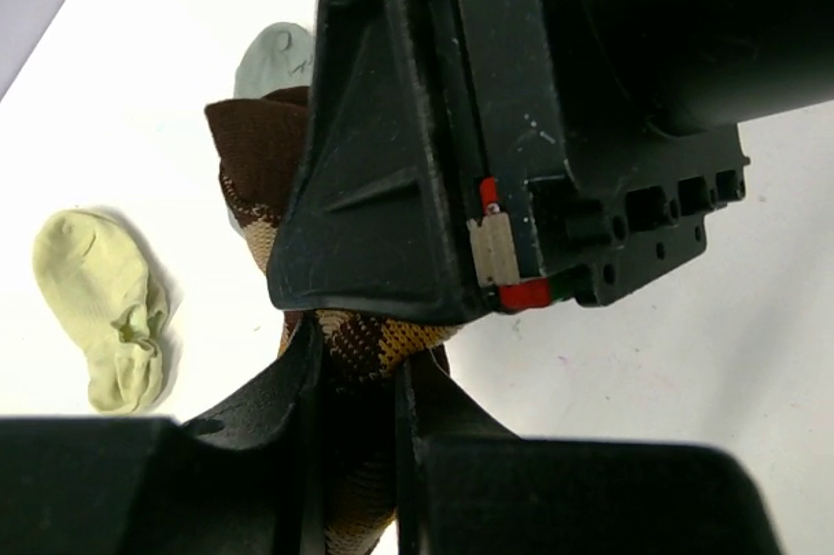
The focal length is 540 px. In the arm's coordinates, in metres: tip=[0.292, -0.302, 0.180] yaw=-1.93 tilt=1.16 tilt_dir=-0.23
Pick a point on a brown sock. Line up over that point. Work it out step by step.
Brown sock: pixel (362, 399)
Where the gripper would land: (467, 373)
Offset right in the image ≈ 0.011 m (measured in the arm's xy plane; from this camera angle, the point appears left of the landing spot)
Offset up in the image ≈ -0.019 m
Image right, in the arm's axes = (cos(yaw), sin(yaw)) = (cos(-1.93), sin(-1.93)) = (-0.352, -0.936)
Image up, in the arm's axes = (-sin(yaw), cos(yaw)) = (0.936, -0.352)
Move = offset right × image right + offset up × image up = 0.011 × (-0.352, -0.936) + (-0.019) × (0.936, -0.352) = (-0.022, -0.004) m
Goal = tip + move = (0.292, -0.302) + (-0.022, -0.004) = (0.270, -0.306) m
Distance to move = √((-0.022)² + (-0.004)²) = 0.022 m
Lined up before the move (within 0.02 m)? 0.022 ≥ 0.02, so no
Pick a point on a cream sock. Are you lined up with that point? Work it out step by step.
Cream sock: pixel (100, 291)
Where the gripper would land: (467, 373)
Offset right in the image ≈ -0.258 m
Offset up in the image ≈ 0.057 m
Image right, in the arm's axes = (cos(yaw), sin(yaw)) = (cos(-1.93), sin(-1.93)) = (-0.352, -0.936)
Image up, in the arm's axes = (-sin(yaw), cos(yaw)) = (0.936, -0.352)
Move = offset right × image right + offset up × image up = -0.258 × (-0.352, -0.936) + 0.057 × (0.936, -0.352) = (0.144, 0.221) m
Goal = tip + move = (0.292, -0.302) + (0.144, 0.221) = (0.436, -0.081) m
Distance to move = √(0.144² + 0.221²) = 0.264 m
Lined up (within 0.02 m)? 0.264 ≥ 0.02, so no
